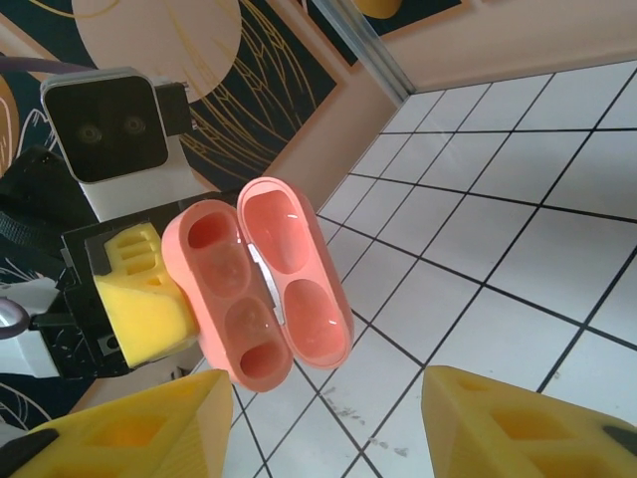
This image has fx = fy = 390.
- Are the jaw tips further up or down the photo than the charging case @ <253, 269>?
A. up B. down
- B. down
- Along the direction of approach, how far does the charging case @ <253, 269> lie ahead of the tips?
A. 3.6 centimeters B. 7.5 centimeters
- A. 3.6 centimeters
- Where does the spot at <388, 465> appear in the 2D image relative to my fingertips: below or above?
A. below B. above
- A. below
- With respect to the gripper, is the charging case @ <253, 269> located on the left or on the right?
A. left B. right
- A. left
